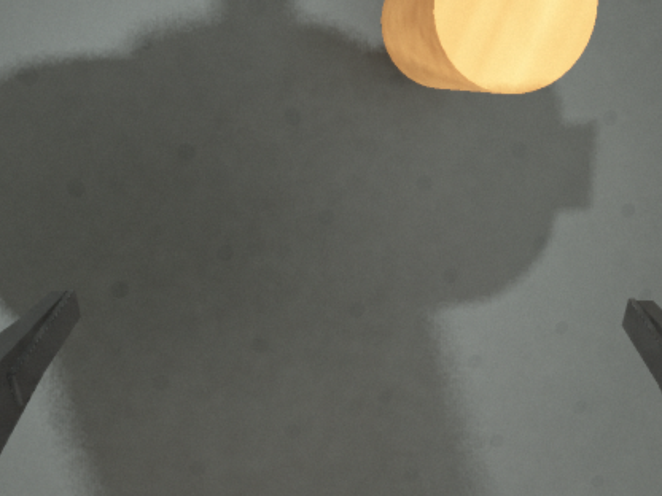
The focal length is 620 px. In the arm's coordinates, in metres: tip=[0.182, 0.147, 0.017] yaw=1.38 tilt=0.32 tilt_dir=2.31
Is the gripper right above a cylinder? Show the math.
Cylinder: at (494, 8)
Spot straight below the gripper: (307, 223)
Offset right in the picture ≈ 0.027 m
Offset up in the picture ≈ 0.045 m
Picture right, in the arm's axes = (cos(yaw), sin(yaw)) = (cos(1.38), sin(1.38)) = (0.190, 0.982)
Picture up, in the arm's axes = (-sin(yaw), cos(yaw)) = (-0.982, 0.190)
Move = offset right × picture right + offset up × picture up = 0.027 × (0.190, 0.982) + 0.045 × (-0.982, 0.190) = (-0.039, 0.035) m
Goal = tip + move = (0.182, 0.147) + (-0.039, 0.035) = (0.143, 0.182) m
Distance to move = √((-0.039)² + 0.035²) = 0.052 m
Lined up (within 0.02 m)? 0.052 ≥ 0.02, so no
